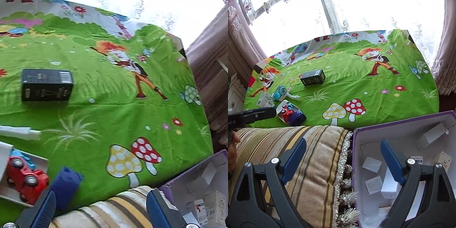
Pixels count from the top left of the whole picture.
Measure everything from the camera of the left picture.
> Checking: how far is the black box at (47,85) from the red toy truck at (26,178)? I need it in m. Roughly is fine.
0.15
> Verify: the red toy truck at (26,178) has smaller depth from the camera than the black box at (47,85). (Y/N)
Y
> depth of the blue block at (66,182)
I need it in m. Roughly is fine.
0.19
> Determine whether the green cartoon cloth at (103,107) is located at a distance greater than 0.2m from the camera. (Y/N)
Y
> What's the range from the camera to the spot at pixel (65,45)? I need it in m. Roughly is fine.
0.43
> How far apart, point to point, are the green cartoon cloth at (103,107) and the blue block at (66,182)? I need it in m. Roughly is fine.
0.17
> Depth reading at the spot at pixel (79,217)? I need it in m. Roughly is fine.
0.16
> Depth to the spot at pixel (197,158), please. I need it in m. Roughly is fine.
0.36
